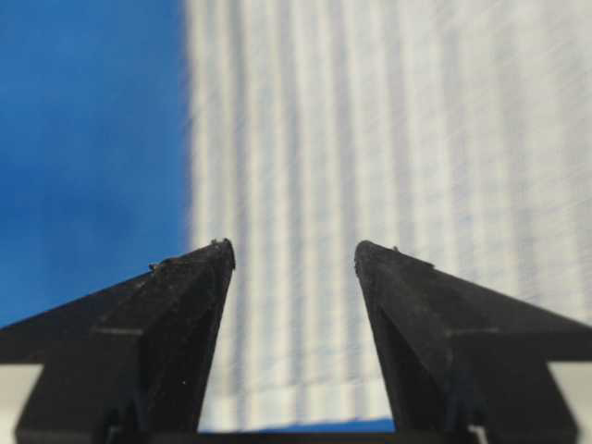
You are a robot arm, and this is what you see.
Is the towel @ column 389, row 167 less than 20 cm from the camera?
Options: No | Yes
Answer: No
Checking: how far is point column 55, row 284 from the towel @ column 389, row 167?
Options: 18.0 cm | 9.1 cm
Answer: 18.0 cm
Depth of point column 55, row 284 from the viewer?
Options: 14.4 cm | 6.7 cm | 30.9 cm
Answer: 30.9 cm
What is the true 3D distance from point column 197, row 158 to point column 500, row 20?
Options: 11.8 cm | 16.7 cm | 8.3 cm
Answer: 16.7 cm
Can you estimate how far point column 473, row 100 is from point column 333, row 375?
Options: 88.1 cm | 48.6 cm | 14.8 cm | 26.8 cm
Answer: 14.8 cm
Estimate, in the real 3D scene, the distance from point column 483, row 116 to point column 240, row 253.
Options: 32.8 cm | 21.1 cm | 13.6 cm
Answer: 13.6 cm
Determine whether point column 473, row 100 is positioned at a distance of less than 20 cm from the camera.
Options: No | Yes
Answer: No
depth from camera for point column 500, row 20
Options: 51.7 cm | 29.7 cm
Answer: 29.7 cm
